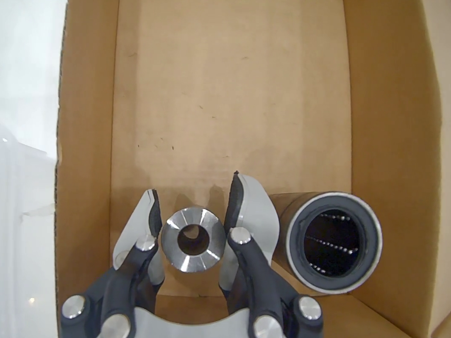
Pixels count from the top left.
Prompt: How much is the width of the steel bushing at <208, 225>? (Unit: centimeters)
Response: 3.6 cm

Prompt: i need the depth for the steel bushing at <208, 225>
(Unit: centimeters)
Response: 11.6 cm

